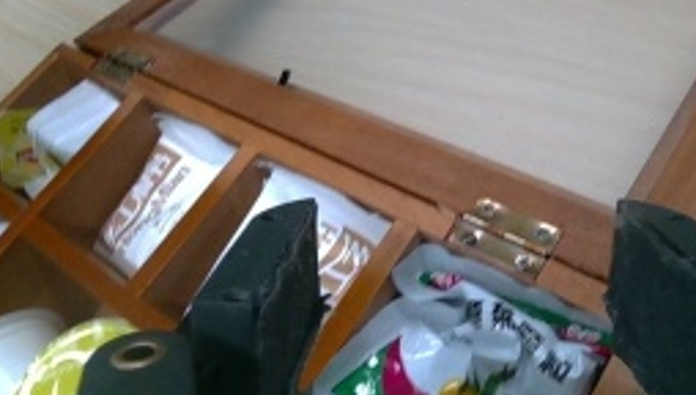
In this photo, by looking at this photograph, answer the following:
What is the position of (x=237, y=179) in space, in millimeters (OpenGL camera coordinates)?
(-34, 5, -189)

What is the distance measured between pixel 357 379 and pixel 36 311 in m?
0.126

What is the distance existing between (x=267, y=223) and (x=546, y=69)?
175mm

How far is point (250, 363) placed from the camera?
7.1cm

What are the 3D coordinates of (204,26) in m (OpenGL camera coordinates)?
(-0.075, 0.091, -0.327)

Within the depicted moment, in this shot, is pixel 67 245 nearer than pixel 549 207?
No

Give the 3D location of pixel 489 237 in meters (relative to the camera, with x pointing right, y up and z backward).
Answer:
(0.036, -0.010, -0.147)

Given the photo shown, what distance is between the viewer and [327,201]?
0.177 m

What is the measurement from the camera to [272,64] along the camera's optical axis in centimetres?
29.1

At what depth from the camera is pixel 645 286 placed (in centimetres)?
8.0

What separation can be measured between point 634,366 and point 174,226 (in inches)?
5.60

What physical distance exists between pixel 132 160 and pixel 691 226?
0.652 ft

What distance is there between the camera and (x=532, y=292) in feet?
0.452

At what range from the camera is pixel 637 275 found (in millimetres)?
82

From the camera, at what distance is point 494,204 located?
154mm

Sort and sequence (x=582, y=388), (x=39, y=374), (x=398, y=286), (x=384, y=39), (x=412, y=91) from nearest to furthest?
(x=582, y=388), (x=398, y=286), (x=39, y=374), (x=412, y=91), (x=384, y=39)

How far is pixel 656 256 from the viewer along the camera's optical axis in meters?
0.076

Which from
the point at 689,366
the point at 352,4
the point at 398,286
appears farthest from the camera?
the point at 352,4

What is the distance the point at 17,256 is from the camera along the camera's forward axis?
21.5cm

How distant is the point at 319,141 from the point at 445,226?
0.054 m

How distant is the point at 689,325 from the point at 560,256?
0.070 meters

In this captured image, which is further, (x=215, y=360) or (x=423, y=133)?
(x=423, y=133)

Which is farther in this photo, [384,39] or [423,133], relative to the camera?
[384,39]
